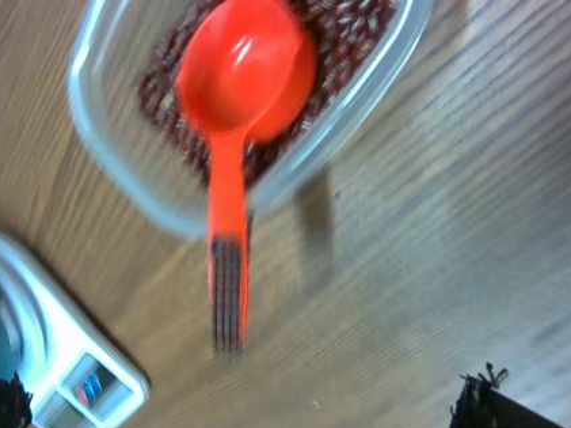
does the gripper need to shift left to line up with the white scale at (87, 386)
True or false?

True

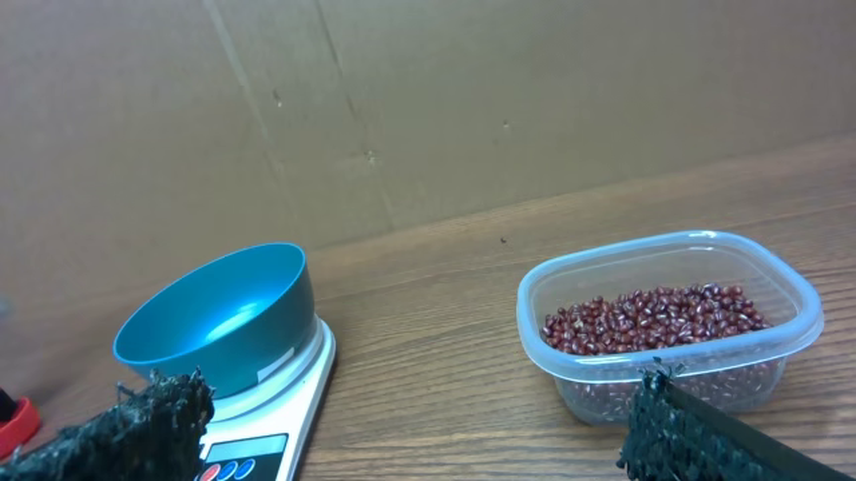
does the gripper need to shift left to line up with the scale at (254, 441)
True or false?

True

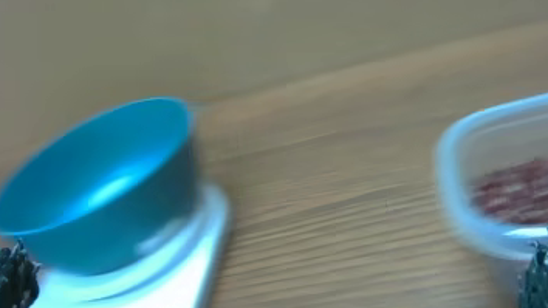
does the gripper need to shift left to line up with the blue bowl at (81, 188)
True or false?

True

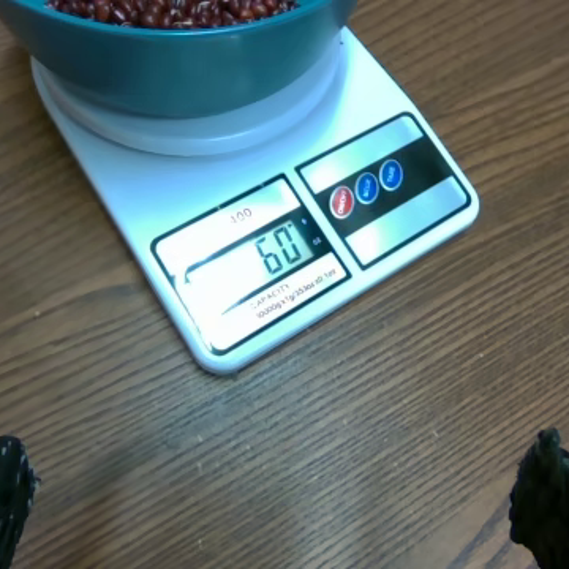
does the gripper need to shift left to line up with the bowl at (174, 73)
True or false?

True

